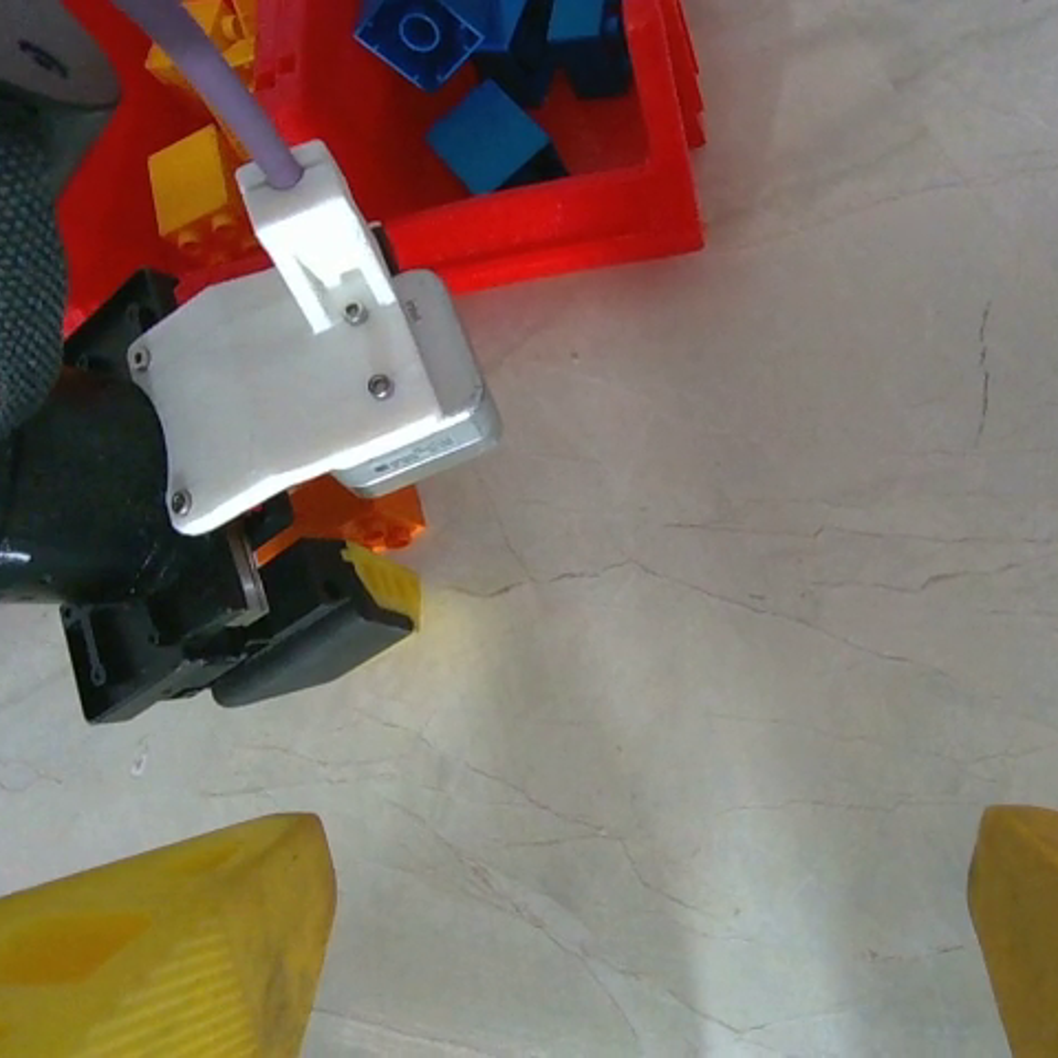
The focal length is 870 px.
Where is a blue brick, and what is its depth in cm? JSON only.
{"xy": [580, 54], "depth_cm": 29.6}
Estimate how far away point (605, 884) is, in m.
0.264
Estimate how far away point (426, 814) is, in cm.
28.6
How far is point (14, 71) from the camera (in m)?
0.121
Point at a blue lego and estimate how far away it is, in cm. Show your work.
Pixel: (492, 144)
Opposite edges: (463, 183), (533, 119)
Size in the image = sqrt((533 - 463)^2 + (183 - 119)^2) = 95 px
Physical size: about 3.1 cm
Depth = focal length * physical size / size in the image = 870 * 3.1 / 95 = 28.4 cm
